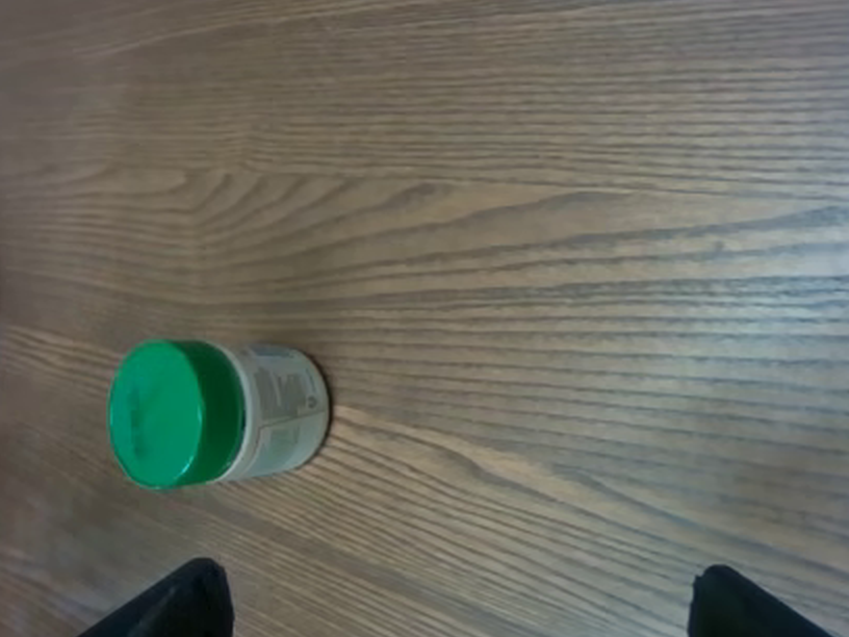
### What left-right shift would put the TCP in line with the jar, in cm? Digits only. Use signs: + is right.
-10.7

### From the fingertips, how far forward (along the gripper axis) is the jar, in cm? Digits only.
17.7

